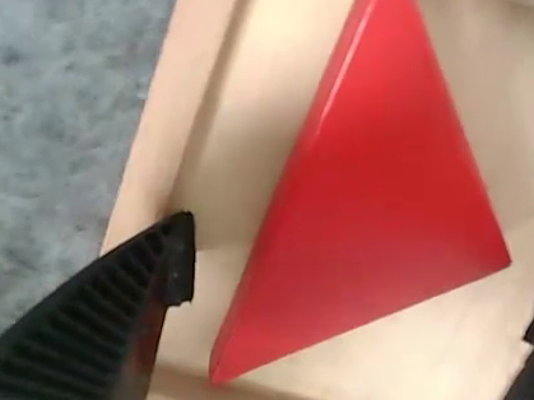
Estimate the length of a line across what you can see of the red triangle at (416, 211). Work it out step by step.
Physical size ≈ 5.0 cm
Endpoints: (288, 158), (508, 250)
Size in pixels = √((508 - 288)² + (250 - 158)²) = 238 px
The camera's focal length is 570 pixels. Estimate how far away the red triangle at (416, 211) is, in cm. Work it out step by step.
Distance = focal length × physical size / size in pixels = 570 × 5.0 / 238 = 12.0 cm
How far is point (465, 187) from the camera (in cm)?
11.4
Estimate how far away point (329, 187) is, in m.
0.114
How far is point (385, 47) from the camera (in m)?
0.104
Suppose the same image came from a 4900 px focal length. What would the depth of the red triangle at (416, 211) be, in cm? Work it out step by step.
Distance = focal length × physical size / size in pixels = 4900 × 5.0 / 238 = 102.9 cm
